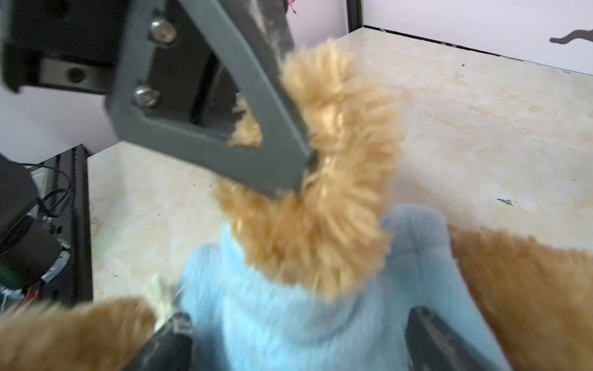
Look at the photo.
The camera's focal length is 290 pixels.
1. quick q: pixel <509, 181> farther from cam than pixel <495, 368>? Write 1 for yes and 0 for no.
1
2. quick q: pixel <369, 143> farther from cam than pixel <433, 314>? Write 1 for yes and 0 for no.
0
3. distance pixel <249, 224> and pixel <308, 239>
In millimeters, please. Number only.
16
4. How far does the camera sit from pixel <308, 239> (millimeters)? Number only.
68
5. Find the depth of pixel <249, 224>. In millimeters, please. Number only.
75
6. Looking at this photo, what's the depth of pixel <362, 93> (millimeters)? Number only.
66
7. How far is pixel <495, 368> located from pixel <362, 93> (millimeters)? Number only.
72
